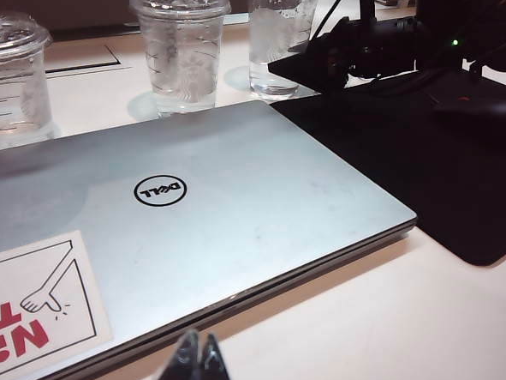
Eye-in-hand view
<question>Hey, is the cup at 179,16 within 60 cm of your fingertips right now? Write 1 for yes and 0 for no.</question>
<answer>1</answer>
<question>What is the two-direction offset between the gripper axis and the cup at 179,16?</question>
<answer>4.7 cm left; 4.7 cm up</answer>
